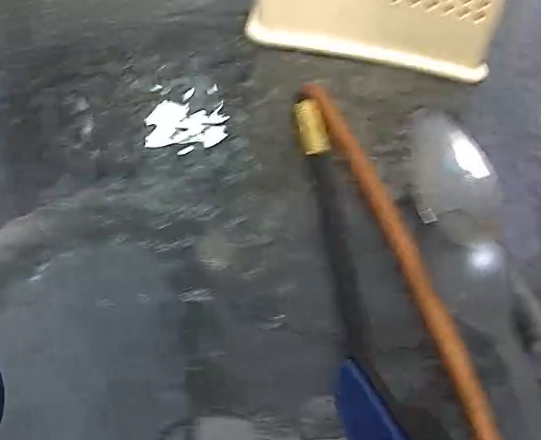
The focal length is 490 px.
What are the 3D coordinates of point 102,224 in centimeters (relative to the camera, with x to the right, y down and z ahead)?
(-5.7, 0.2, 16.0)

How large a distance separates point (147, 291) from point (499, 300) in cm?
11.8

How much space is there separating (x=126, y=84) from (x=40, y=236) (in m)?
0.10

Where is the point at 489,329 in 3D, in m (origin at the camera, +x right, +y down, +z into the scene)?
(0.073, 0.034, 0.146)

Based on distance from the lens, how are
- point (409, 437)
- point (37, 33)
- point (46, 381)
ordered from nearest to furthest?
1. point (409, 437)
2. point (46, 381)
3. point (37, 33)

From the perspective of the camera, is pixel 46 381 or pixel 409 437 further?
pixel 46 381

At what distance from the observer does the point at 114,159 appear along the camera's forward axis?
18.3cm

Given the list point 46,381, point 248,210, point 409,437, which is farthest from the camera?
point 248,210

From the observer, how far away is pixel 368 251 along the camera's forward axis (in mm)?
164

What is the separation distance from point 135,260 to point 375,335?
0.258ft

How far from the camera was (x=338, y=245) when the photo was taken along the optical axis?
0.17 meters

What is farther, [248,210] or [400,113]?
[400,113]

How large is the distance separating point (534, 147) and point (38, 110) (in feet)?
0.79

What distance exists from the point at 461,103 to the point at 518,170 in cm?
5.0

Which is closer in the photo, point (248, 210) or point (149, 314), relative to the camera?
point (149, 314)

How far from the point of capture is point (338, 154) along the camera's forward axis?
19.6 cm

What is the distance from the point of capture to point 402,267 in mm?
159

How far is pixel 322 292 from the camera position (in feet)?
0.50

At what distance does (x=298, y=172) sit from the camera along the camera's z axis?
18.7cm

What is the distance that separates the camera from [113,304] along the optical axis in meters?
0.14

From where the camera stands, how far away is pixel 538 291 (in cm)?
16.0

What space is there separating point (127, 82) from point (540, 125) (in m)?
0.22

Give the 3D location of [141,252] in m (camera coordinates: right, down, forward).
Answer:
(-0.042, 0.010, 0.155)
